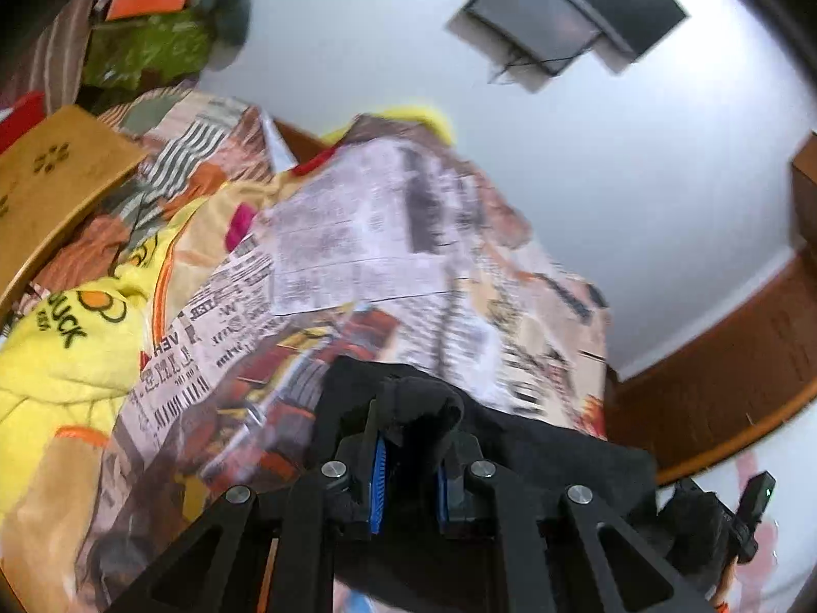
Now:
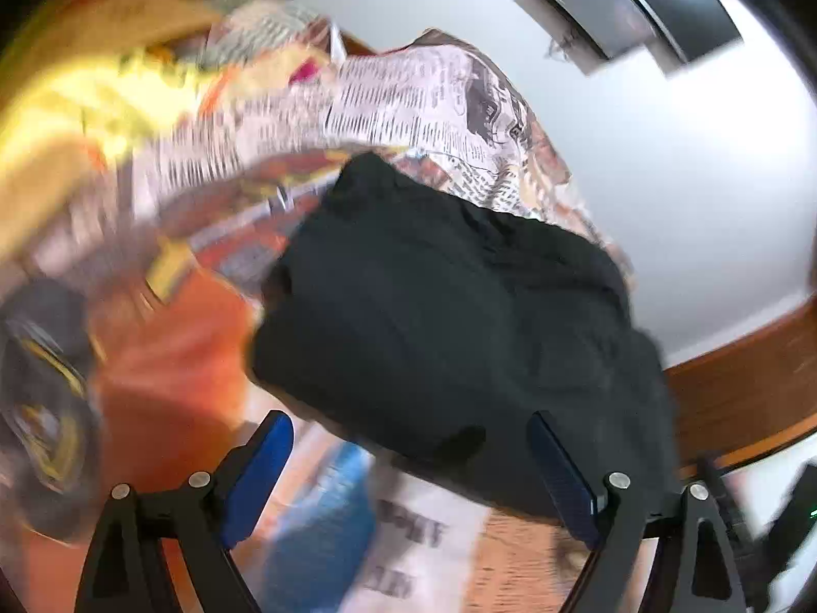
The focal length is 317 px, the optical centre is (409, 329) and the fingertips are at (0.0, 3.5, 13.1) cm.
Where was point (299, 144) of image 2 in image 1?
[252, 337]
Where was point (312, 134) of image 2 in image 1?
[262, 318]
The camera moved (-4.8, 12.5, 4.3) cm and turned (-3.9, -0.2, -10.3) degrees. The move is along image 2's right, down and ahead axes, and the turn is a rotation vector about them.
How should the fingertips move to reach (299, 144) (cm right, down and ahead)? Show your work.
In image 1: (252, 337)
Lens distortion: too large to triangulate
Depth by eye ≈ 22.3 cm
Right of the camera ≈ -9.3 cm
Down from the camera ≈ -15.6 cm
Offset = (right, down, depth) - fingertips = (-9.3, -15.6, 22.3) - (0.0, 3.5, 13.1) = (-9.3, -19.1, 9.2) cm
Would the fingertips close on that exact spot? no
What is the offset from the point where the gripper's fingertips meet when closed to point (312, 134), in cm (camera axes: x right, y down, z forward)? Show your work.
In image 1: (262, 318)
Lens distortion: too large to triangulate
Depth by eye ≈ 23.8 cm
Right of the camera ≈ -8.8 cm
Down from the camera ≈ -17.6 cm
Offset = (right, down, depth) - fingertips = (-8.8, -17.6, 23.8) - (0.0, 3.5, 13.1) = (-8.8, -21.1, 10.7) cm
Would the fingertips close on that exact spot? no
